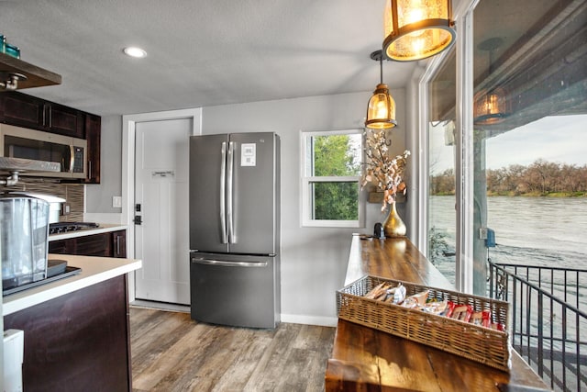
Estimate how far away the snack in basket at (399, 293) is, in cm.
86.3
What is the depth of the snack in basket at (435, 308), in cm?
78.1
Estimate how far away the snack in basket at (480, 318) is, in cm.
72.1
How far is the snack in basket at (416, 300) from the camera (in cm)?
82.6
